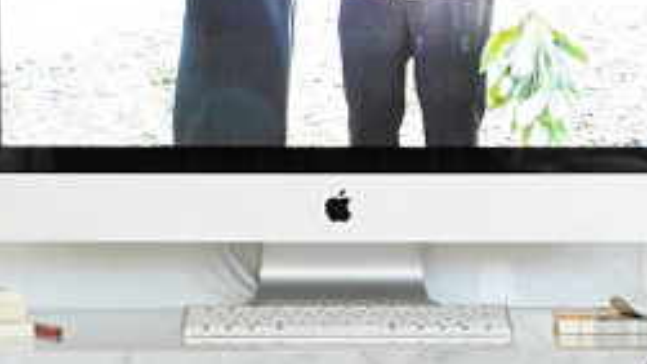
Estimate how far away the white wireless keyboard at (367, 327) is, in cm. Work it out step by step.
Edges: (182, 325), (512, 325)
Physical span ≈ 30.1 cm
Span in pixels = 512 − 182 = 330 px
Focal length ≈ 2900 px
Distance = focal length × physical span / span in pixels = 2900 × 30.1 / 330 = 264.5 cm
